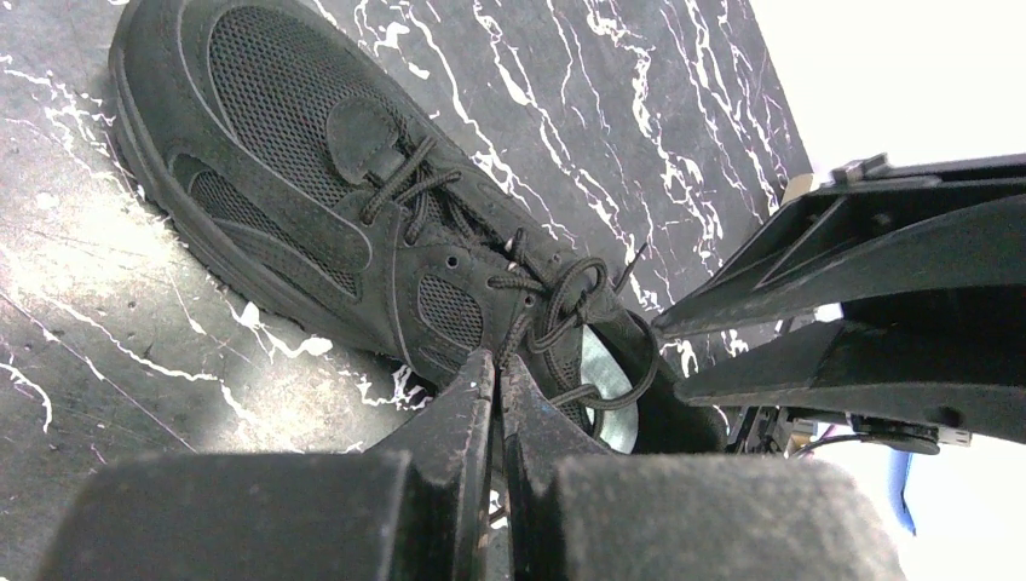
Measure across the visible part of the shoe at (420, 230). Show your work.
Physical size: about 8.8 cm
Edges: (329, 337), (475, 166)
Size in pixels = sqrt((475 - 329)^2 + (337 - 166)^2) = 225 px
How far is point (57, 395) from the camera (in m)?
0.171
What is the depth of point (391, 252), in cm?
17.4
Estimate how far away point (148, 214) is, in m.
0.189
